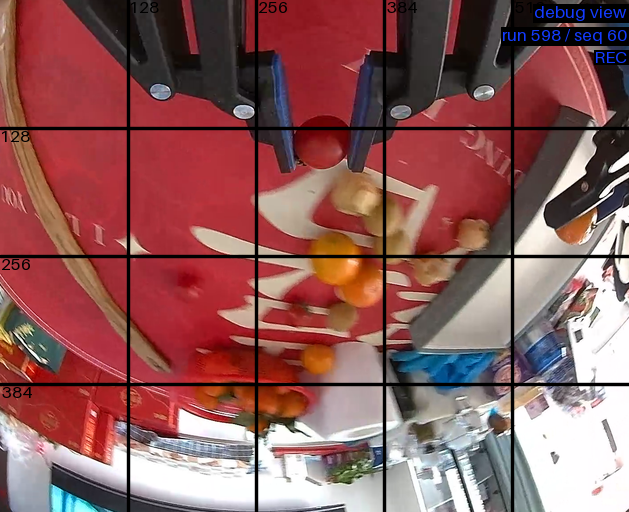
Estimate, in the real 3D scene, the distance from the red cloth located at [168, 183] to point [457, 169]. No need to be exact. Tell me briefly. Best guess: 0.20 meters.
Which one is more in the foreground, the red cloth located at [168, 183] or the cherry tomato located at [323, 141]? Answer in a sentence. The cherry tomato is nearer.
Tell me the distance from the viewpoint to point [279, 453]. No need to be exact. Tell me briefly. 1.34 meters.
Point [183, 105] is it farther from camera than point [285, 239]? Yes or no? No
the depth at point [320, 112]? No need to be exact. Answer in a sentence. That's 0.14 meters.
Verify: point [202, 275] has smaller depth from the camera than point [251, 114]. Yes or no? No
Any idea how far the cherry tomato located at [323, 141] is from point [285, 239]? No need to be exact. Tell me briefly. Roughly 0.10 meters in a straight line.
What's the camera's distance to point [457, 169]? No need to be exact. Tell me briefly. Roughly 0.17 meters.
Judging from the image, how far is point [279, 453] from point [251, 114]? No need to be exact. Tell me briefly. roughly 1.77 meters
